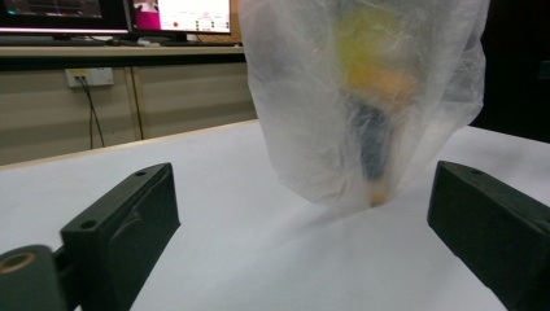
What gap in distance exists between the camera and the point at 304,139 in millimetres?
168

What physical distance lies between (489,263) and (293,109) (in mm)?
112

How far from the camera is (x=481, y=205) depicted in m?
0.077

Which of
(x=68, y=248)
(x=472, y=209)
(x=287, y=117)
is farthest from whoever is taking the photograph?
(x=287, y=117)

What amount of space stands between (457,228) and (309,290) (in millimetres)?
134

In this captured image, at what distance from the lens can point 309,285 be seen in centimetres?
19.9

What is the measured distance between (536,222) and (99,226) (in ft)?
0.313

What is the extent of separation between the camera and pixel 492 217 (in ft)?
0.241

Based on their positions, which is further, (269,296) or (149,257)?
(269,296)

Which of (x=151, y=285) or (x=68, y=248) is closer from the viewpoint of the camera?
(x=68, y=248)

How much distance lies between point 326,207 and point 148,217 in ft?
0.757

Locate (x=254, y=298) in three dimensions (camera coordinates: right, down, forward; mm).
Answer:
(-14, 96, 187)

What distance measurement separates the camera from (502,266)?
7.1 cm

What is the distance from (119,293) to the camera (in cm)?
6.2

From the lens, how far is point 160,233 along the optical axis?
80 millimetres

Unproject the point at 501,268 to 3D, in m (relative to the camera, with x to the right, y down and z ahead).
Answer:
(0.057, 0.029, 0.071)

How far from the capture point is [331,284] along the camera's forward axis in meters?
0.200

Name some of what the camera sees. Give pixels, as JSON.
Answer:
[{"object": "wall socket", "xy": [90, 75]}]
